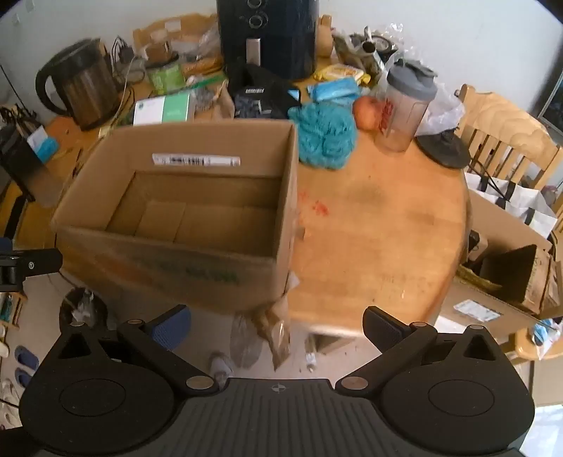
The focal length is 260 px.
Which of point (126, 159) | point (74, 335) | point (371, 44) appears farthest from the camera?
point (371, 44)

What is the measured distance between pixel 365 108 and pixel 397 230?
0.845 ft

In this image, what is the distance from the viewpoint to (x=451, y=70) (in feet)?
2.134

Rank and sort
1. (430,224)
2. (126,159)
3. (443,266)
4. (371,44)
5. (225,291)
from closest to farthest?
1. (225,291)
2. (126,159)
3. (443,266)
4. (430,224)
5. (371,44)

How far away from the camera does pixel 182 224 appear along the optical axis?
38.1 cm

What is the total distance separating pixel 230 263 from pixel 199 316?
94.5 cm

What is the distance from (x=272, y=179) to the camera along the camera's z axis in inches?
12.73

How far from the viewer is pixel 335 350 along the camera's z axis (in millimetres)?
956

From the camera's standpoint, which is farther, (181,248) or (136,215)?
(136,215)

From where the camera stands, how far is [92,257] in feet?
0.817

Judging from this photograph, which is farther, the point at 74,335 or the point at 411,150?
the point at 411,150

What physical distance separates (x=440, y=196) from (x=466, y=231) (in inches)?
3.20

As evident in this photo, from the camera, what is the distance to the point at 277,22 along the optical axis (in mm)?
425

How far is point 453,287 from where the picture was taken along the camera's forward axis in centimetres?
46.4

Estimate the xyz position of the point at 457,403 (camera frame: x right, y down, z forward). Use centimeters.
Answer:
(4.4, 3.9, 4.5)

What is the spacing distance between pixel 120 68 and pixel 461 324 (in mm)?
1402

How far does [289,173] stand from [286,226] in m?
0.046

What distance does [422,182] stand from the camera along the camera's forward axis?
430 millimetres

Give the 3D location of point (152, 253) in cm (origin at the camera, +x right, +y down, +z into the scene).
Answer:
(-10.3, 0.8, 19.9)

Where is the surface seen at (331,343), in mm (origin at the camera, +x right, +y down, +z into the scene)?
(195, 365, 909)

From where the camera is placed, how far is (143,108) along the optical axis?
0.439 meters

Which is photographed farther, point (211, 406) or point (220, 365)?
point (220, 365)

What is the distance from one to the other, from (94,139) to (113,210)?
39.9 centimetres
